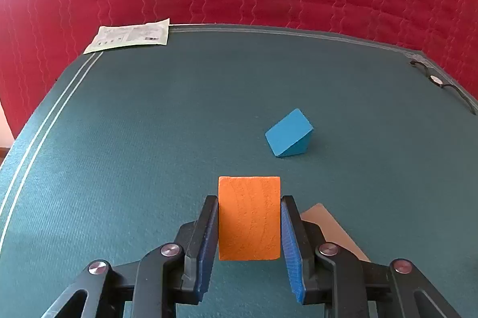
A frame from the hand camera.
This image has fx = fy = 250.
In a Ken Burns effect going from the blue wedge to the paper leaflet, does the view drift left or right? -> left
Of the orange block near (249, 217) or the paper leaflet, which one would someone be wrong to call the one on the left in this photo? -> the orange block
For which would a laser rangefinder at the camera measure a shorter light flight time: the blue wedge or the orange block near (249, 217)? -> the orange block
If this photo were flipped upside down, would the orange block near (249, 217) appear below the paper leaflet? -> no
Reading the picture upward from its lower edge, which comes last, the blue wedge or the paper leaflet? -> the paper leaflet
